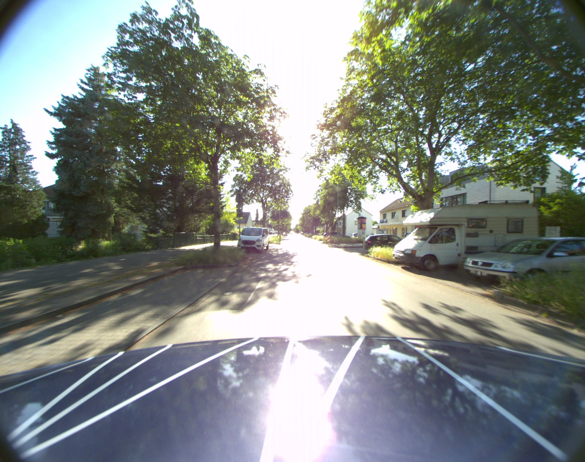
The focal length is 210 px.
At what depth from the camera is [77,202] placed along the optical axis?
16779 mm

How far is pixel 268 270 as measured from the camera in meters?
9.29

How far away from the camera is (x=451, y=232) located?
8882mm

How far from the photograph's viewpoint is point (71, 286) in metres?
5.61

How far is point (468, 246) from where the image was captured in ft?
26.8

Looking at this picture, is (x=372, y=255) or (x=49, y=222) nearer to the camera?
(x=372, y=255)

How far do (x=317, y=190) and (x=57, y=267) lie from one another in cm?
3591

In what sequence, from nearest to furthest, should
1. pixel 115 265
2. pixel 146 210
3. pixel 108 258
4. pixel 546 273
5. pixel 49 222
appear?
pixel 546 273, pixel 115 265, pixel 108 258, pixel 146 210, pixel 49 222

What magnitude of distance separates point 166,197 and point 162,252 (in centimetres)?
475

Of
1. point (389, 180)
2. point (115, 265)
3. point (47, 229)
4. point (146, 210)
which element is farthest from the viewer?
point (47, 229)

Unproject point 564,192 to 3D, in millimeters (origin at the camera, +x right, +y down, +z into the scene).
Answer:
(24061, -3599, 18241)

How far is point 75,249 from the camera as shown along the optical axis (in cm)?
972

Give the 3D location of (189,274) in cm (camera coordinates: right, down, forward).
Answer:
(-404, 160, 793)

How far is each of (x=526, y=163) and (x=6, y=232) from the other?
117 ft

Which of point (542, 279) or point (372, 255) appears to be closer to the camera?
point (542, 279)

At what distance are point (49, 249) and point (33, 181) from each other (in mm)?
19141

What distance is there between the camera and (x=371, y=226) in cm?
7049

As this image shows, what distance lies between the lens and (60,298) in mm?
4646

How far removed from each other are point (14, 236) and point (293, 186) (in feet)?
86.0

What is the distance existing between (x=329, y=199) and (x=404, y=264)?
21658 mm

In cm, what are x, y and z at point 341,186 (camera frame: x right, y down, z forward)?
(656, -639, 2824)

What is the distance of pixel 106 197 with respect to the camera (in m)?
17.3

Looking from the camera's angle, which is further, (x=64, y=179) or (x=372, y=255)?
(x=64, y=179)
